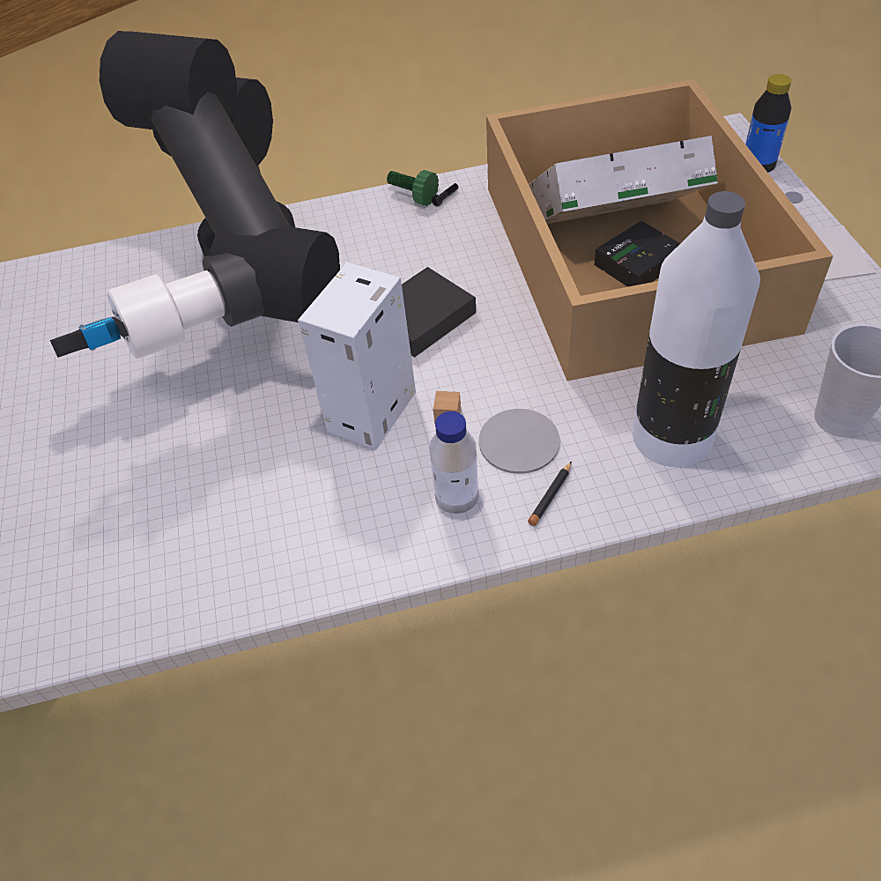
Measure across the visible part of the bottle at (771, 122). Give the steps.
Real span ≈ 4.8 cm
Edges: (751, 117), (785, 126)
Span in pixels = sqrt((785 - 751)^2 + (126 - 117)^2) = 35 px
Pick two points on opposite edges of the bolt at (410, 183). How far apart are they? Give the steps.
Real span ≈ 7.8 cm
Edges: (386, 178), (437, 190)
Span in pixels = sqrt((437 - 386)^2 + (190 - 178)^2) = 52 px
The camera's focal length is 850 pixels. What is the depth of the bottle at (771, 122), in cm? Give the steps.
Depth = focal length * real span / span in pixels = 850 * 4.8 / 35 = 116.6 cm
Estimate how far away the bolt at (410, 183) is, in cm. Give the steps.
Depth = focal length * real span / span in pixels = 850 * 7.8 / 52 = 127.5 cm
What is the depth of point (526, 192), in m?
1.055
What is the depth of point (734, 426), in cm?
95.6
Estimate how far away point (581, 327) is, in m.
0.950
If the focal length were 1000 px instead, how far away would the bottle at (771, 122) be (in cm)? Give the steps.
Depth = focal length * real span / span in pixels = 1000 * 4.8 / 35 = 137.1 cm
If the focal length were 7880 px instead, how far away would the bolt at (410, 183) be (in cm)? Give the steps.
Depth = focal length * real span / span in pixels = 7880 * 7.8 / 52 = 1182.0 cm
